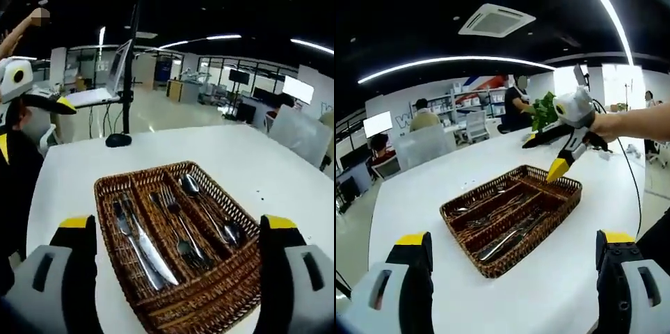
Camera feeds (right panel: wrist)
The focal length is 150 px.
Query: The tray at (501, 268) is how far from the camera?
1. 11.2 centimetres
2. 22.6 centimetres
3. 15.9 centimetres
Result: 2
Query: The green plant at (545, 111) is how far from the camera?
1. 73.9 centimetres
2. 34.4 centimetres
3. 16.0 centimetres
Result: 1
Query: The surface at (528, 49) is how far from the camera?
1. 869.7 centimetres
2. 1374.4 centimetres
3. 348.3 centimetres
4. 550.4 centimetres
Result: 3
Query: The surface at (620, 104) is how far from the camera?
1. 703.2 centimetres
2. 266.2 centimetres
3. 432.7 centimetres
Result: 2
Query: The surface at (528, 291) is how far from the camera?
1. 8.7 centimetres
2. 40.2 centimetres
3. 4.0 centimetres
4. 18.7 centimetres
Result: 4
